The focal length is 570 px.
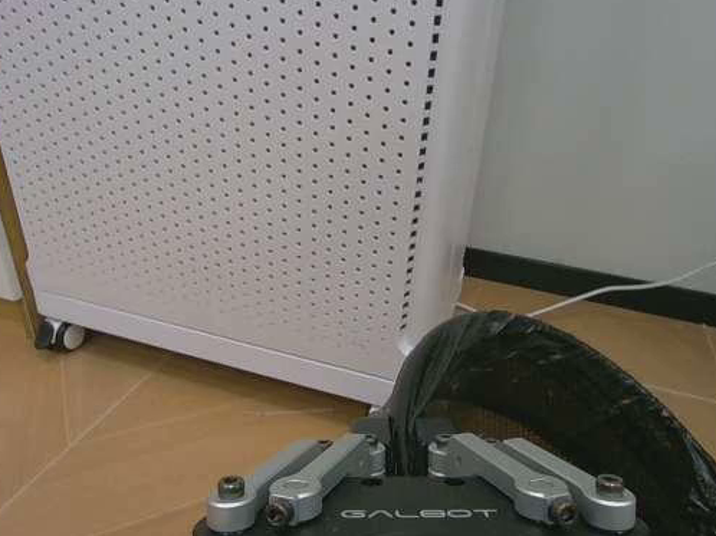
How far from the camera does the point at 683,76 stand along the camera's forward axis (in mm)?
849

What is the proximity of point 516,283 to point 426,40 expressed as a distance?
676 millimetres

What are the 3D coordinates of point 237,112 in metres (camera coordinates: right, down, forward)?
(-0.118, -0.152, 0.566)

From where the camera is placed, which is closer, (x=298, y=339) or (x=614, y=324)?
(x=298, y=339)

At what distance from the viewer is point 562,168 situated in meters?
0.96

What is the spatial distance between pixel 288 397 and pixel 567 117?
633mm

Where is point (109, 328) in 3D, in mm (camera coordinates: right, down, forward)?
(-334, 82, 762)

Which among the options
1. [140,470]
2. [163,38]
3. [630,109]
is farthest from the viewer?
[630,109]

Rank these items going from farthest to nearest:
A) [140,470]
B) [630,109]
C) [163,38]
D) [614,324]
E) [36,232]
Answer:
[614,324] → [630,109] → [36,232] → [140,470] → [163,38]

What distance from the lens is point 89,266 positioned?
2.385 ft

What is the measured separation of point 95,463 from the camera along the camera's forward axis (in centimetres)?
63.8

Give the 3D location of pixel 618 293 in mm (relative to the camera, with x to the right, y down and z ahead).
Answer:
(478, 48, 1017)

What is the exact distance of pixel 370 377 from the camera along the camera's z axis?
2.134 feet

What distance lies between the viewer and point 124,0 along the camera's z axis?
0.56 meters

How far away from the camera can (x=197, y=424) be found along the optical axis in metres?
0.70

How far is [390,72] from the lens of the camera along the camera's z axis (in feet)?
1.66

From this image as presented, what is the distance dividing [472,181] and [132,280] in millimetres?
457

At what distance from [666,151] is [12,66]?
0.91 meters

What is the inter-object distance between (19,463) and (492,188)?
2.700 ft

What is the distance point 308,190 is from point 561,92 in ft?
1.80

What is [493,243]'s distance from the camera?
3.497 ft

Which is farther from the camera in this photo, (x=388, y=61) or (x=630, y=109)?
(x=630, y=109)

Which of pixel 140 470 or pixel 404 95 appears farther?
pixel 140 470
